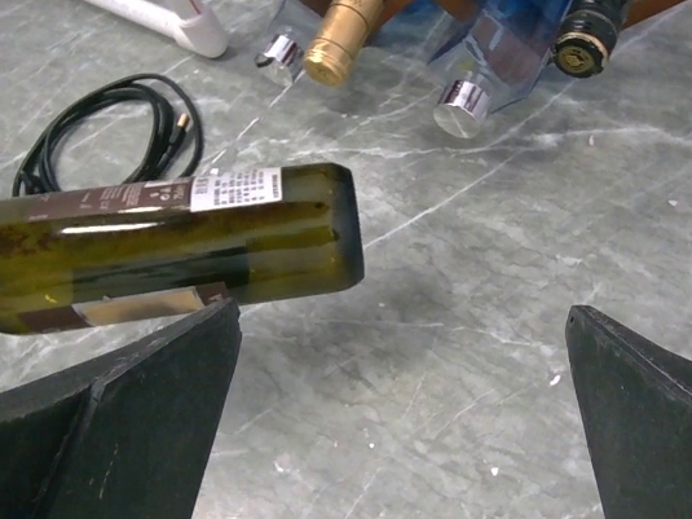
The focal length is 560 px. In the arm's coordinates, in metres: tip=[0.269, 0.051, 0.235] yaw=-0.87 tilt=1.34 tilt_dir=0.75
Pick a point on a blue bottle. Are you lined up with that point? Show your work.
Blue bottle: at (489, 61)
Spot straight below the gripper: (478, 441)
Offset right in the image ≈ 0.025 m
Offset up in the image ≈ 0.224 m
Image right, in the arm's axes = (cos(yaw), sin(yaw)) = (cos(-0.87), sin(-0.87)) = (0.645, -0.764)
Image up, in the arm's axes = (-sin(yaw), cos(yaw)) = (0.764, 0.645)
Move = offset right × image right + offset up × image up = 0.025 × (0.645, -0.764) + 0.224 × (0.764, 0.645) = (0.187, 0.125) m
Target = tip + move = (0.269, 0.051) + (0.187, 0.125) = (0.456, 0.176) m
Distance to move = √(0.187² + 0.125²) = 0.225 m
Lined up (within 0.02 m)? 0.225 ≥ 0.02, so no
